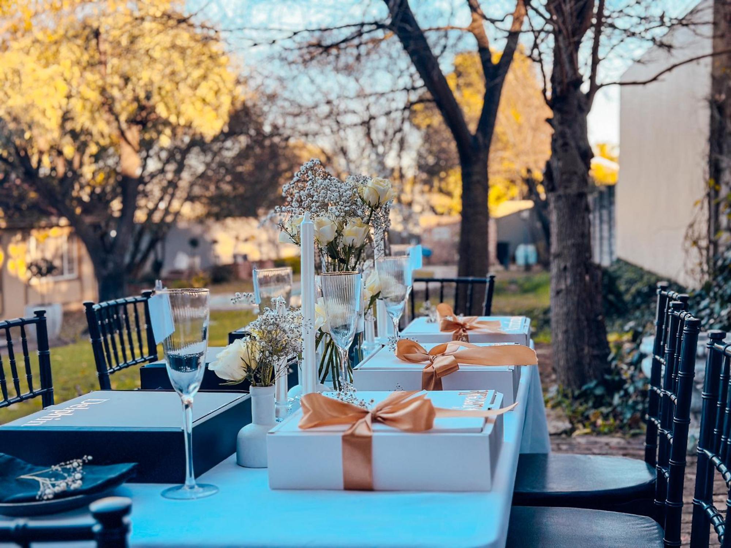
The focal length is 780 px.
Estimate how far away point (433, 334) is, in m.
2.29
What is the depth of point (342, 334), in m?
1.62
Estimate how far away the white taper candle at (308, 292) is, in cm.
156.9
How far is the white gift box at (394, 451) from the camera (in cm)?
123.9
